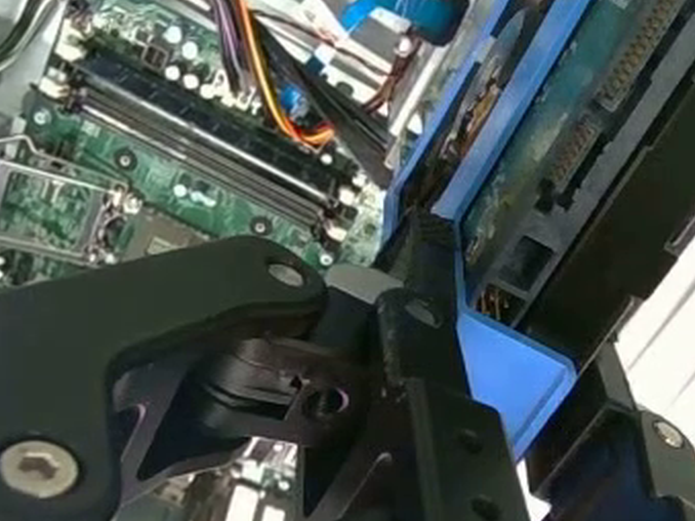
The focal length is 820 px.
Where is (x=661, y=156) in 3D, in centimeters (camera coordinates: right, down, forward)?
(4.4, -1.5, 11.1)

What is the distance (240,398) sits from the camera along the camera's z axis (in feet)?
0.354

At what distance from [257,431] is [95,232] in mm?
362

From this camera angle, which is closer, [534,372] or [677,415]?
[534,372]

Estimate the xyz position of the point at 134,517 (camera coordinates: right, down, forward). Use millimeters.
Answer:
(-117, 143, 453)

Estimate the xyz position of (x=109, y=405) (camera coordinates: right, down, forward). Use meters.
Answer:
(-0.022, 0.014, 0.078)

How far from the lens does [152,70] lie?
1.353 feet

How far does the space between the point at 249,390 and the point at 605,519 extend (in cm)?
5.3

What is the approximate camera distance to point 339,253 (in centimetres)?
44.9

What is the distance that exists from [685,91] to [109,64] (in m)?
0.347

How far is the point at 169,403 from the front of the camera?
0.103 m

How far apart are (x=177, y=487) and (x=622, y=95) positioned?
1.431ft

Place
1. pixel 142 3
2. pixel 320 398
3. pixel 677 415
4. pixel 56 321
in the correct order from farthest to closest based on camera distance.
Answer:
1. pixel 677 415
2. pixel 142 3
3. pixel 320 398
4. pixel 56 321

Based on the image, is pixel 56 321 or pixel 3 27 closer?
pixel 56 321

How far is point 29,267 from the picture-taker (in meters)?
0.465

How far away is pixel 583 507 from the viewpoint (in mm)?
118

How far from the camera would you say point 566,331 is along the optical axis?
12.5 centimetres

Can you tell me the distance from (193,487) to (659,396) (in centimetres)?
29.3

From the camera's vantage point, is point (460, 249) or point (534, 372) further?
point (460, 249)

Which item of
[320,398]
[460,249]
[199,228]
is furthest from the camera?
[199,228]

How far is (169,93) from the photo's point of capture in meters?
0.414

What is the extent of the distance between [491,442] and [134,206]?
1.252 ft

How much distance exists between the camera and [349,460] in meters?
0.103
